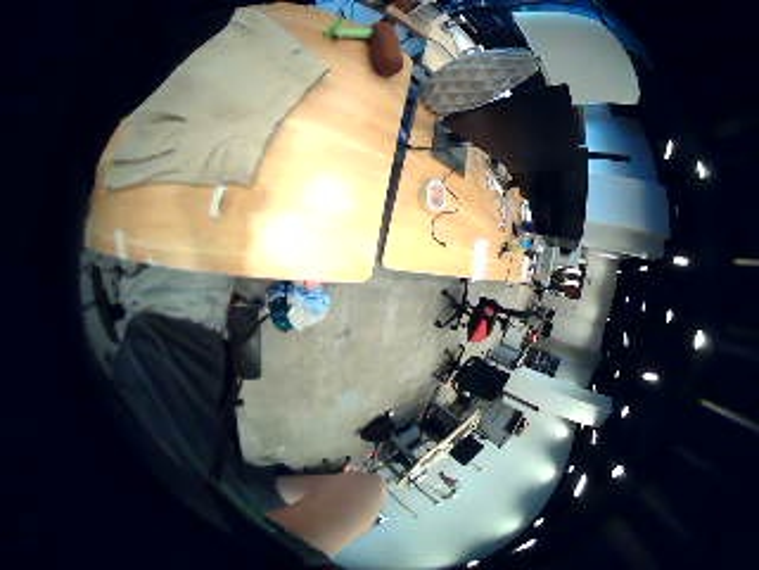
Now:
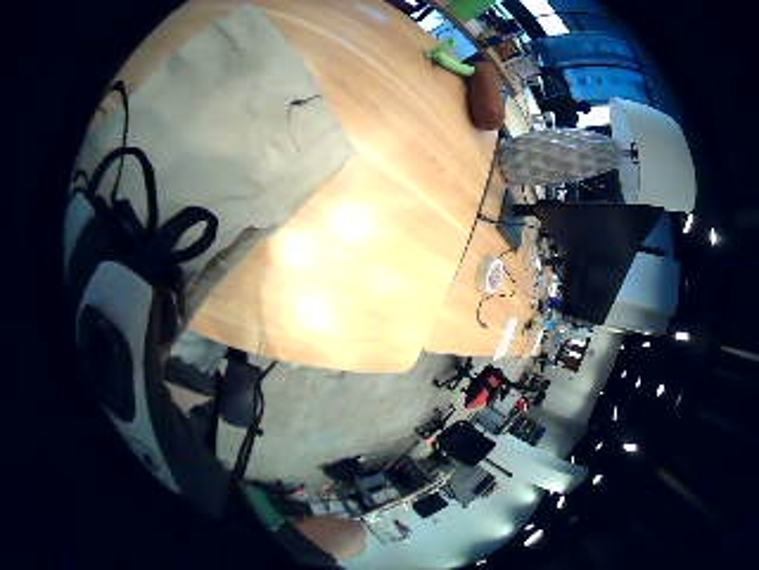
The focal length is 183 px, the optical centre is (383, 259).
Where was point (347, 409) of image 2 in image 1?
[361, 365]
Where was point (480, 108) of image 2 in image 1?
[382, 59]
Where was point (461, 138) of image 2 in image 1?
[368, 88]
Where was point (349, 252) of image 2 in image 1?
[288, 187]
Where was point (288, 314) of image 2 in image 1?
[256, 238]
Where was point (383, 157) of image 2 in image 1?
[299, 121]
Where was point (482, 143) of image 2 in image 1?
[390, 86]
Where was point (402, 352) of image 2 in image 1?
[355, 262]
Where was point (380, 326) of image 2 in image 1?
[327, 238]
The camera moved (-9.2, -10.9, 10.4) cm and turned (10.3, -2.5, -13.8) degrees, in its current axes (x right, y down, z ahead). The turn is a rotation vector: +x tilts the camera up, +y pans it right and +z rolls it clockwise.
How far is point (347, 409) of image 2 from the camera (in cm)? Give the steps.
Match in image 1: (361, 365)
Lens distortion: too large to triangulate
Estimated depth ≈ 128.9 cm
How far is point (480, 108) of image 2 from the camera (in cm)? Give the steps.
Match in image 1: (382, 59)
Lens distortion: too large to triangulate
Estimated depth ≈ 30.4 cm
